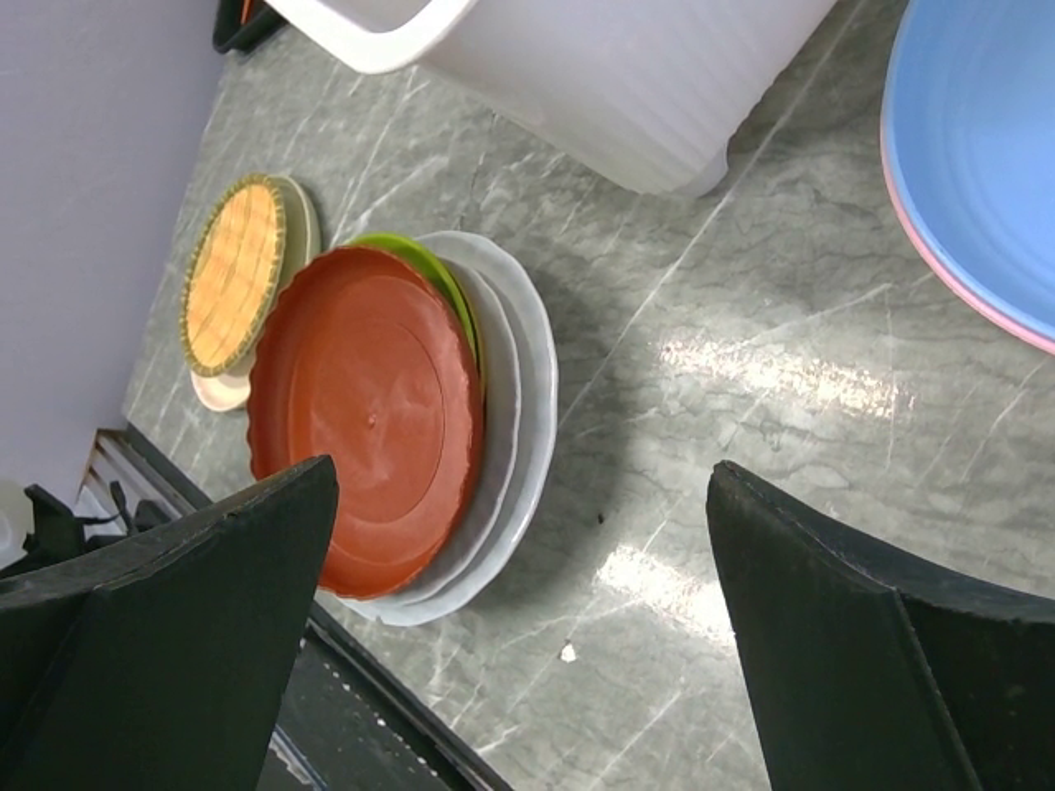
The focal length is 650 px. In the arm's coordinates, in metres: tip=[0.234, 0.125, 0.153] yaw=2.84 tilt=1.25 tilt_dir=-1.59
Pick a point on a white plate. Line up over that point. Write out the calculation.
White plate: pixel (511, 379)
Going straight down, the gripper lands at: (766, 512)
Offset right in the picture ≈ -0.091 m
Offset up in the picture ≈ 0.061 m
Picture right, in the arm's axes = (cos(yaw), sin(yaw)) = (cos(2.84), sin(2.84)) = (-0.955, 0.297)
Picture up, in the arm's axes = (-sin(yaw), cos(yaw)) = (-0.297, -0.955)
Move = offset right * picture right + offset up * picture up = -0.091 * (-0.955, 0.297) + 0.061 * (-0.297, -0.955) = (0.069, -0.085) m
Goal = tip + move = (0.234, 0.125) + (0.069, -0.085) = (0.303, 0.040) m
Length of the move = sqrt(0.069^2 + (-0.085)^2) = 0.109 m
Already lined up (within 0.02 m)? 0.109 >= 0.02, so no
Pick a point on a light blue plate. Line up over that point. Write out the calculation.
Light blue plate: pixel (981, 149)
Going straight down, the gripper lands at: (766, 512)
Offset right in the picture ≈ 0.092 m
Offset up in the picture ≈ 0.116 m
Picture right, in the arm's axes = (cos(yaw), sin(yaw)) = (cos(2.84), sin(2.84)) = (-0.955, 0.297)
Picture up, in the arm's axes = (-sin(yaw), cos(yaw)) = (-0.297, -0.955)
Move = offset right * picture right + offset up * picture up = 0.092 * (-0.955, 0.297) + 0.116 * (-0.297, -0.955) = (-0.122, -0.083) m
Goal = tip + move = (0.234, 0.125) + (-0.122, -0.083) = (0.112, 0.042) m
Length of the move = sqrt((-0.122)^2 + (-0.083)^2) = 0.148 m
Already lined up (within 0.02 m)? 0.148 >= 0.02, so no
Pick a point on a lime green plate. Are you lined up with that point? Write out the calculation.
Lime green plate: pixel (432, 264)
Going straight down, the gripper lands at: (766, 512)
Offset right in the picture ≈ -0.123 m
Offset up in the picture ≈ 0.119 m
Picture right, in the arm's axes = (cos(yaw), sin(yaw)) = (cos(2.84), sin(2.84)) = (-0.955, 0.297)
Picture up, in the arm's axes = (-sin(yaw), cos(yaw)) = (-0.297, -0.955)
Move = offset right * picture right + offset up * picture up = -0.123 * (-0.955, 0.297) + 0.119 * (-0.297, -0.955) = (0.082, -0.150) m
Goal = tip + move = (0.234, 0.125) + (0.082, -0.150) = (0.316, -0.025) m
Length of the move = sqrt(0.082^2 + (-0.150)^2) = 0.171 m
Lined up (within 0.02 m)? 0.171 >= 0.02, so no
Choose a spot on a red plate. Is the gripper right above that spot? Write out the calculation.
Red plate: pixel (363, 412)
Going straight down, the gripper lands at: (766, 512)
Offset right in the picture ≈ -0.184 m
Offset up in the picture ≈ 0.057 m
Picture right, in the arm's axes = (cos(yaw), sin(yaw)) = (cos(2.84), sin(2.84)) = (-0.955, 0.297)
Picture up, in the arm's axes = (-sin(yaw), cos(yaw)) = (-0.297, -0.955)
Move = offset right * picture right + offset up * picture up = -0.184 * (-0.955, 0.297) + 0.057 * (-0.297, -0.955) = (0.159, -0.109) m
Goal = tip + move = (0.234, 0.125) + (0.159, -0.109) = (0.393, 0.016) m
Length of the move = sqrt(0.159^2 + (-0.109)^2) = 0.193 m
Lined up (within 0.02 m)? 0.193 >= 0.02, so no
